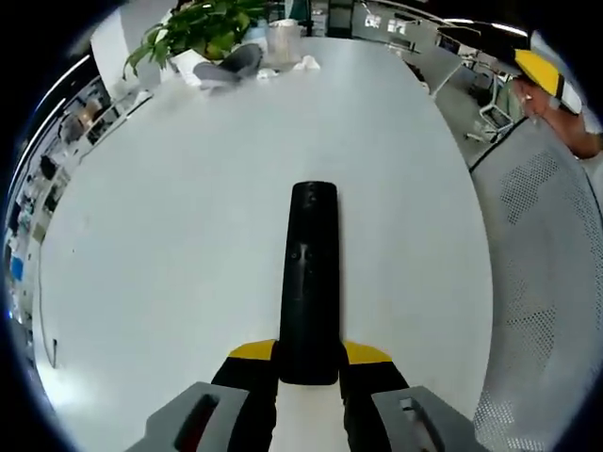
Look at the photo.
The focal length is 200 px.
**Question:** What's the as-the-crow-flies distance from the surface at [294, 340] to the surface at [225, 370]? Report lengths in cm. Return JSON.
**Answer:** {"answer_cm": 4.6}

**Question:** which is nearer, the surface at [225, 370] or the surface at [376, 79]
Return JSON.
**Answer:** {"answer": "surface at [225, 370]"}

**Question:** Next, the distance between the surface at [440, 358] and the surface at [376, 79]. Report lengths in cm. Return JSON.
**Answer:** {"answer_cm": 50.4}

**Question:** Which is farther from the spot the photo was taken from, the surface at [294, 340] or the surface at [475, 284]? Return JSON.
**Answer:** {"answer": "surface at [475, 284]"}

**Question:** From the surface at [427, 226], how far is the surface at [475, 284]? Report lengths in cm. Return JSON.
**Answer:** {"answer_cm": 7.6}

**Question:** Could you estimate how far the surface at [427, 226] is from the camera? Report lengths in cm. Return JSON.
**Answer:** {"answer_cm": 16.3}

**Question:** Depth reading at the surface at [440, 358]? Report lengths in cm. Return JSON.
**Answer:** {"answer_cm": 11.5}

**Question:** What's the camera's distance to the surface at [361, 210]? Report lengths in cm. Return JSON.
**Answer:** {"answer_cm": 16.9}

